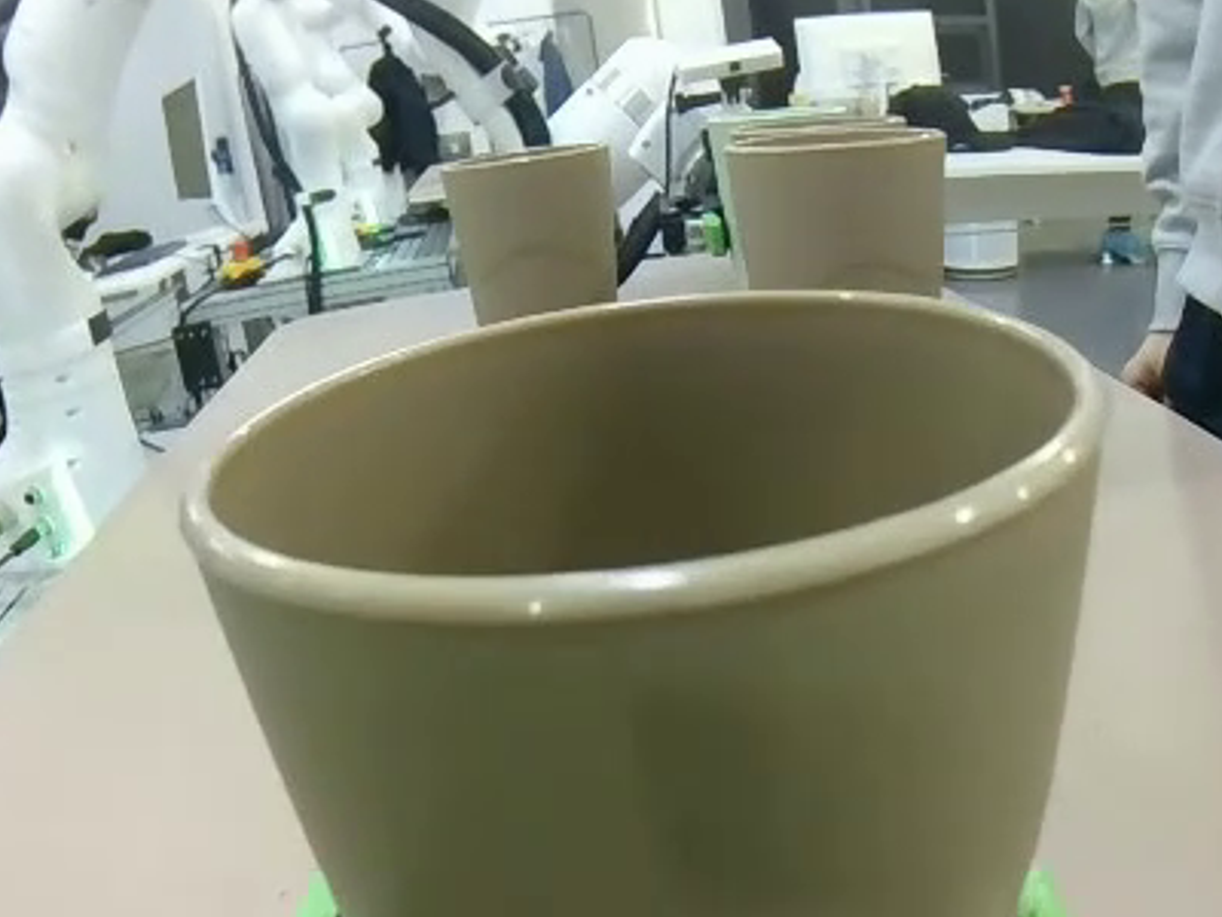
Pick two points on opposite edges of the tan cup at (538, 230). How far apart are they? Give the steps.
Physical span ≈ 7.7 cm
Edges: (460, 245), (613, 216)
Apparent span = √((613 - 460)² + (245 - 216)²) = 156 px
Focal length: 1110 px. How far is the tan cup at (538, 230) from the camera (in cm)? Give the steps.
Distance = focal length · physical span / apparent span = 1110 · 7.7 / 156 = 54.8 cm
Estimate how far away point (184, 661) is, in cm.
43.1
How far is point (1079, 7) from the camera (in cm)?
477.2
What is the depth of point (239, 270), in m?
2.41
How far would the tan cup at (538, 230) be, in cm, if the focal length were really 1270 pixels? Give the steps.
Distance = focal length · physical span / apparent span = 1270 · 7.7 / 156 = 62.7 cm
